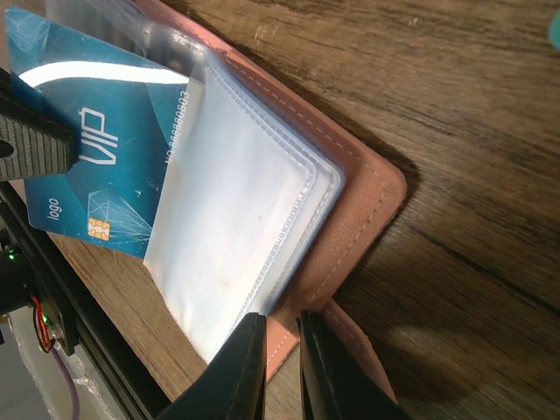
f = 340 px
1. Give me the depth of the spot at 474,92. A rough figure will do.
2 in
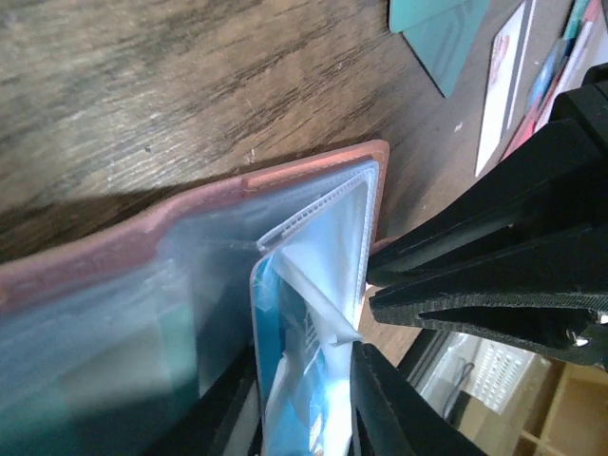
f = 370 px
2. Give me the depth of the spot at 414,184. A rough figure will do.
6 in
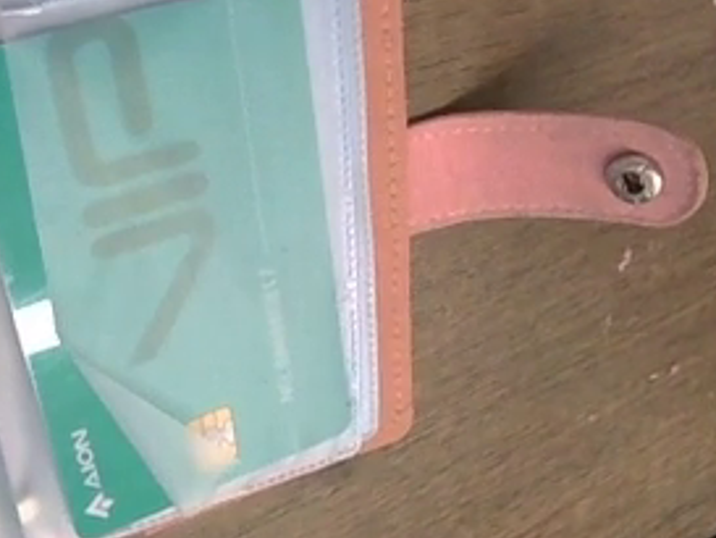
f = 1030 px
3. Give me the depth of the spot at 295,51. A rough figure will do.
6 in
